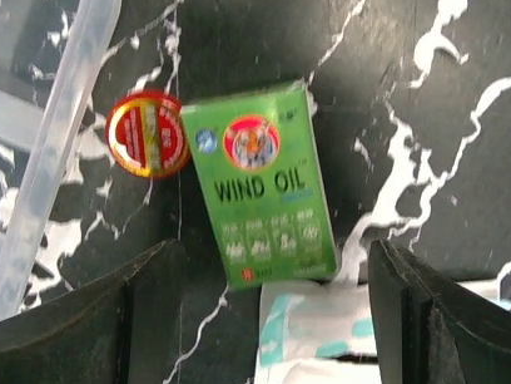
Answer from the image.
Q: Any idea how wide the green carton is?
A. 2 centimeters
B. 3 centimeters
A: B
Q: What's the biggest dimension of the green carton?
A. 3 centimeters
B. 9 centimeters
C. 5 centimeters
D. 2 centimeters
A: C
